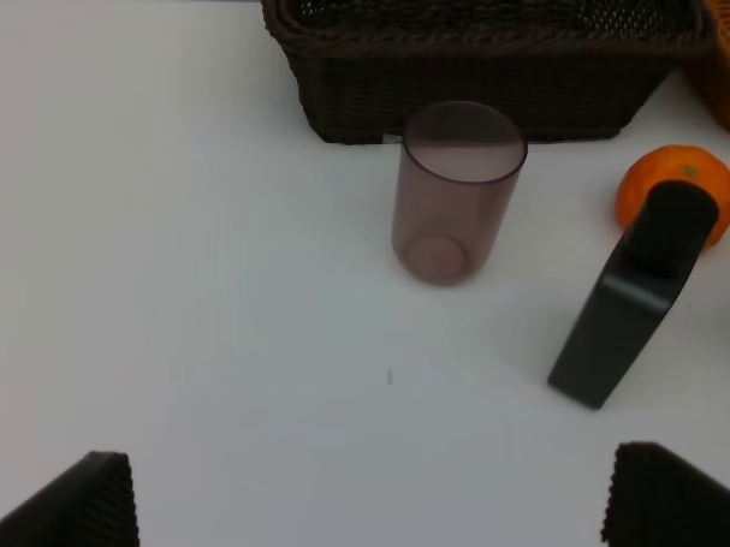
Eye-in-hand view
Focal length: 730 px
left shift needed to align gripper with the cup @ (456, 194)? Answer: nope
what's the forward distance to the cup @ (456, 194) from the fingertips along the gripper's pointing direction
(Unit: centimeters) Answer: approx. 27.3 cm
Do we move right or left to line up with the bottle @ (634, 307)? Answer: right
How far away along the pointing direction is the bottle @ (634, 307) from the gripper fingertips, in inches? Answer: approx. 8.1 in
